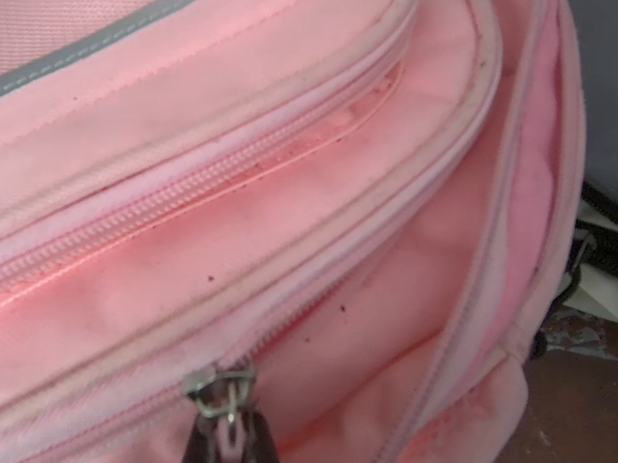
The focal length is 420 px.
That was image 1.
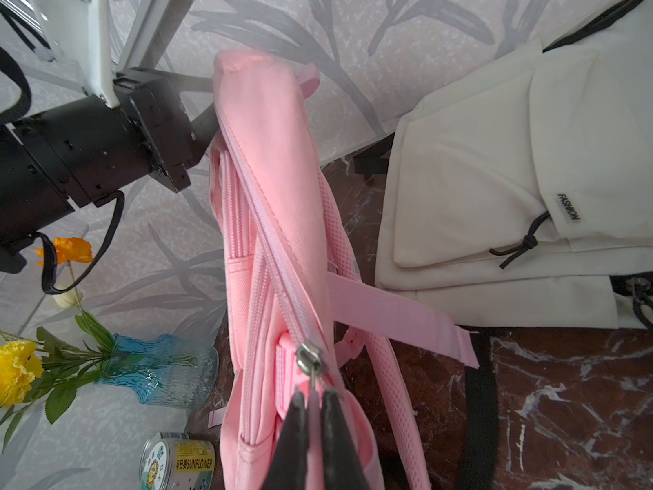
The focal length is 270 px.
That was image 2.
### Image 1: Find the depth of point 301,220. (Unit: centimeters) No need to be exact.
9 cm

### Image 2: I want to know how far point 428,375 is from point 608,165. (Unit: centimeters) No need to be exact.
25 cm

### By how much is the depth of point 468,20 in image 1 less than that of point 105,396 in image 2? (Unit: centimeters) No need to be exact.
40 cm

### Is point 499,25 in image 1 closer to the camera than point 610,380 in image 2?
yes

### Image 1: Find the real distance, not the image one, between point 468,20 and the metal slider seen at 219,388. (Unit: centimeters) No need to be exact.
10 cm

